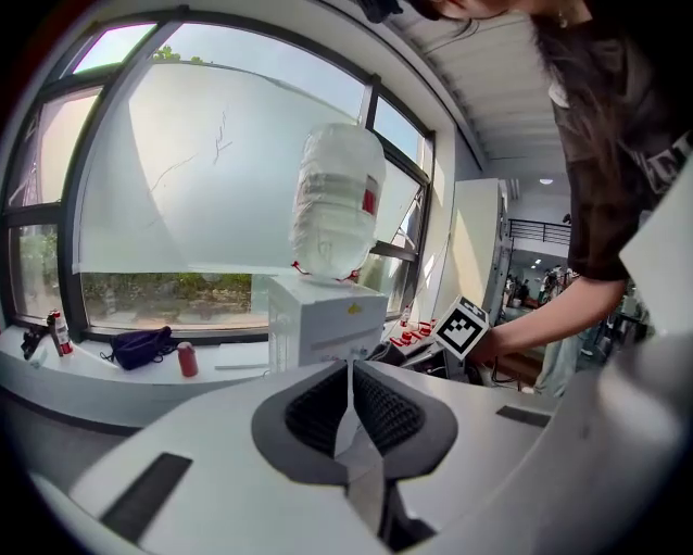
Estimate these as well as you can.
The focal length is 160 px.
please estimate depth for pixel (323, 332)
I need it in m. Roughly is fine.
Roughly 0.37 m.
So how far away from us is pixel (358, 153) in this picture, in m? Roughly is fine.
0.38 m, roughly.
Check if pixel (439, 295) is closer to camera than pixel (287, 281).
No
Depth estimate for pixel (344, 351), please. I need it in m. Roughly is fine.
Estimated at 0.45 m.
